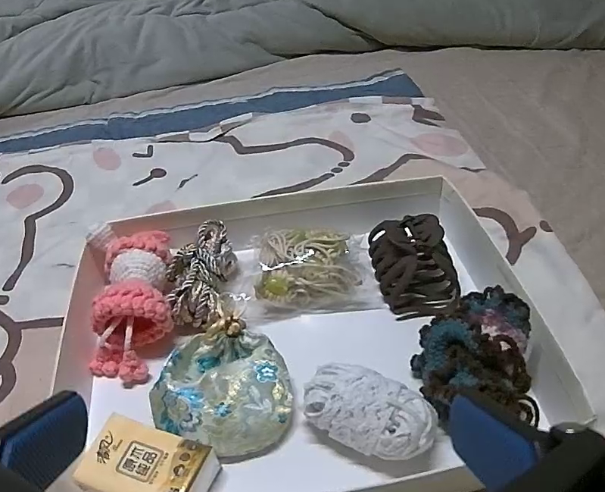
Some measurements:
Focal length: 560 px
Prompt: I'd like the distance from the camera to the surface at (82, 347).
Response: 15.2 in.

Prompt: Camera distance of the surface at (149, 286)?
Response: 15.5 in.

Prompt: How far is the surface at (176, 367) from the surface at (111, 386)?
Response: 2.6 in.

Prompt: which one closer to camera, the surface at (333, 279) or the surface at (176, 367)?
Response: The surface at (176, 367).

Prompt: What's the distance from my viewpoint to the surface at (553, 109)?
Response: 28.4 in.

Prompt: please estimate depth for the surface at (111, 386)
Response: 15.1 in.

